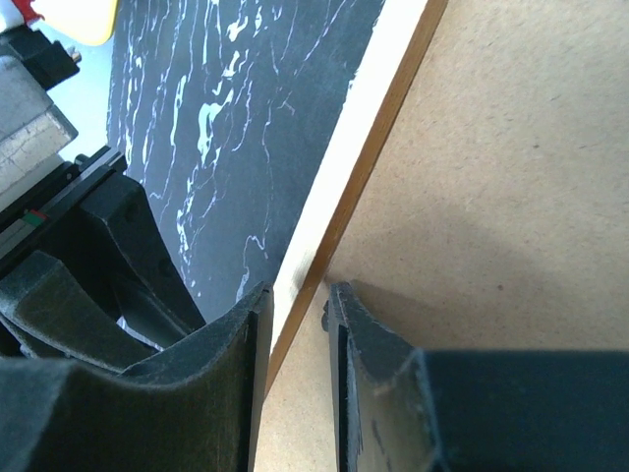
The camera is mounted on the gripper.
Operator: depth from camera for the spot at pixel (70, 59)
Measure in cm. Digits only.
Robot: 11
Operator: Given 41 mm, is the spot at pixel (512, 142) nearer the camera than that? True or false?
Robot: false
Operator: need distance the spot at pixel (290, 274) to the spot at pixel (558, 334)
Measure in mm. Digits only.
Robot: 96
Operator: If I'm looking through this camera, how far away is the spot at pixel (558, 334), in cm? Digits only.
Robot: 10
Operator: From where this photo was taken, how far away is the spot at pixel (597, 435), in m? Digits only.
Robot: 0.03
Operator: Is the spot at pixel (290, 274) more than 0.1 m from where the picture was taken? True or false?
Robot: true
